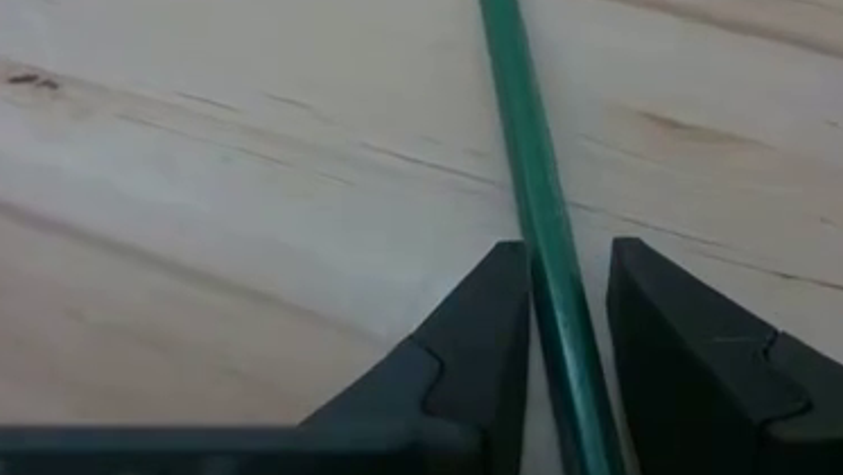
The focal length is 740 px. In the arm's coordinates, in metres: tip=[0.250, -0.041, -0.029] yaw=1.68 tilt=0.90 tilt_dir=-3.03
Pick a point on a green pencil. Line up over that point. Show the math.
Green pencil: at (536, 220)
Spot straight below the gripper: (568, 265)
Gap right in the picture: about -0.004 m
Gap up in the picture: about 0.007 m
Picture right, in the arm's axes = (cos(yaw), sin(yaw)) = (cos(1.68), sin(1.68)) = (-0.109, 0.994)
Picture up, in the arm's axes = (-sin(yaw), cos(yaw)) = (-0.994, -0.109)
Move = gap right * picture right + gap up * picture up = -0.004 * (-0.109, 0.994) + 0.007 * (-0.994, -0.109) = (-0.007, -0.005) m
Goal = tip + move = (0.250, -0.041) + (-0.007, -0.005) = (0.243, -0.046) m
Length of the move = sqrt((-0.007)^2 + (-0.005)^2) = 0.009 m
Lined up to begin with (within 0.02 m)? 0.009 < 0.02, so yes
